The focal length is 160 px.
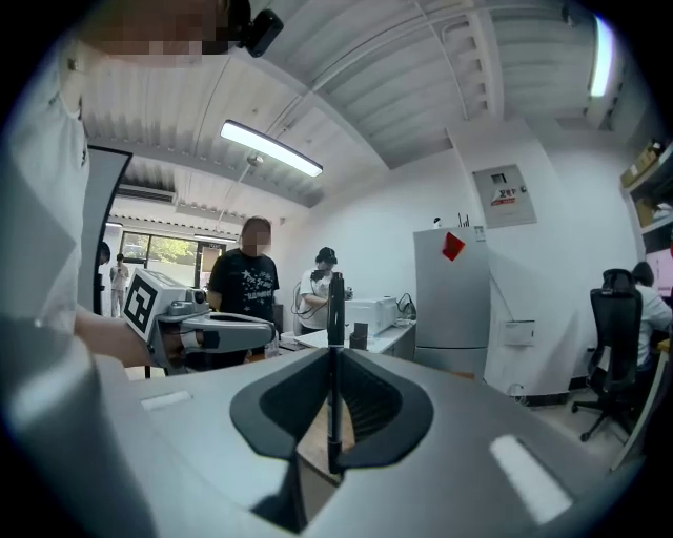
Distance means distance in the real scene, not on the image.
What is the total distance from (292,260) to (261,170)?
5.974ft

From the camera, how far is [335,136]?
1.617 m

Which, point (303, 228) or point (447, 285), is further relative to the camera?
point (303, 228)

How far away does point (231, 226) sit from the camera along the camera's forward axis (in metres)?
4.017

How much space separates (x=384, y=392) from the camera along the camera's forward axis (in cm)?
6.5

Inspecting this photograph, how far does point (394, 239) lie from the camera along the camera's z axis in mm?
1889

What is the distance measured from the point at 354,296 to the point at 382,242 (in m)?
0.837

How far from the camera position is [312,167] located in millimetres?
1664

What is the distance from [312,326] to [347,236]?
4.567 feet

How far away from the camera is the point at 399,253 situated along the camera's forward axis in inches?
72.60

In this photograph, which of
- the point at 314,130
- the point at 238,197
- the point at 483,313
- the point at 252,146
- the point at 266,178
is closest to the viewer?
the point at 483,313

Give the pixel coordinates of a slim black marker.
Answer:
[337,305]

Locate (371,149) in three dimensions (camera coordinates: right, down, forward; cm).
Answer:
(40.1, -140.8, 161.7)

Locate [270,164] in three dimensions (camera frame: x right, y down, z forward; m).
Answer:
(-1.006, -1.549, 2.028)

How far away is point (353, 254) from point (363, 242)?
231 mm

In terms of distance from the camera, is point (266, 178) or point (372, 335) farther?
point (266, 178)

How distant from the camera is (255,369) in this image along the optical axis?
0.232 ft

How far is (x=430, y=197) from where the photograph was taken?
160.7cm
